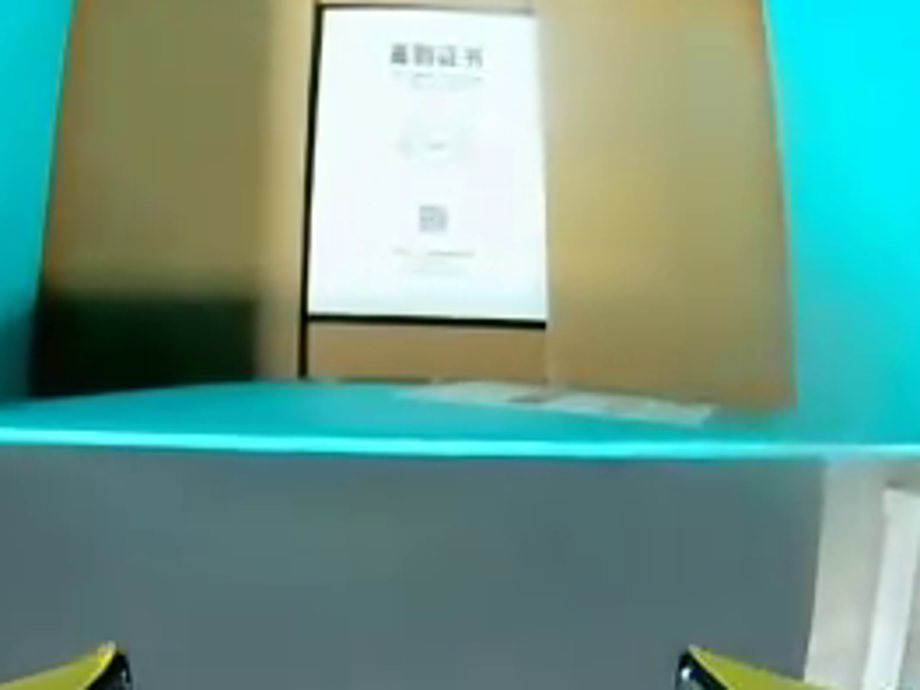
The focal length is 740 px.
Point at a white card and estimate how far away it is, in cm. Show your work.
Pixel: (425, 103)
Opposite edges: (313, 164), (543, 164)
Size in pixels = 543 - 313 = 230 px
Physical size ~ 11.3 cm
Depth = focal length * physical size / size in pixels = 740 * 11.3 / 230 = 36.4 cm
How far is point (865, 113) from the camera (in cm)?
26.4
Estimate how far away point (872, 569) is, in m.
0.545
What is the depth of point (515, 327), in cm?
34.7
